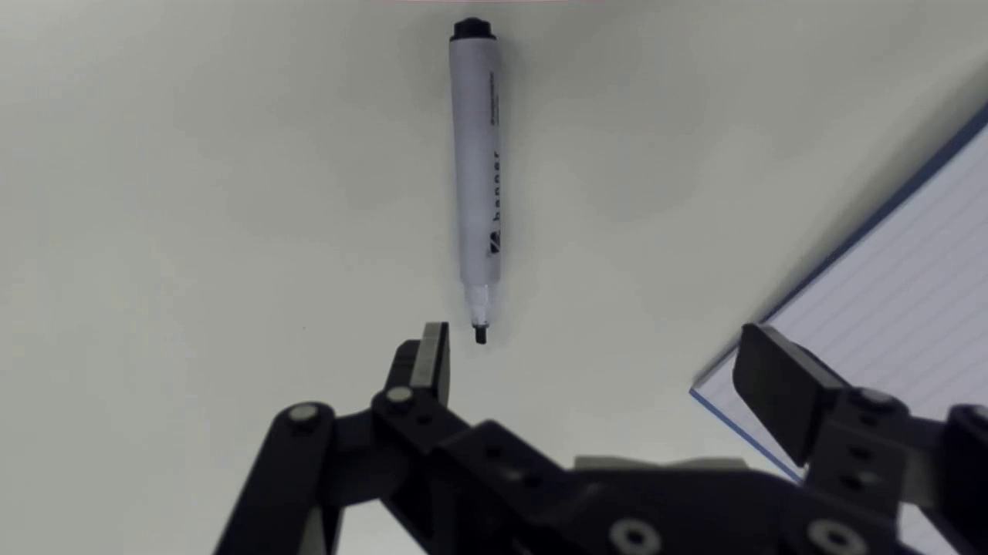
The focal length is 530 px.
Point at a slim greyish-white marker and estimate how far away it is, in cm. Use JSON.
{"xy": [476, 160], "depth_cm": 19.2}
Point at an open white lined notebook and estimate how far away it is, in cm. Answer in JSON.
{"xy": [918, 285], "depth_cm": 19.5}
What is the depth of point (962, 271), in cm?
19.2
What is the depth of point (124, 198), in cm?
22.8
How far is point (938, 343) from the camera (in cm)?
19.9
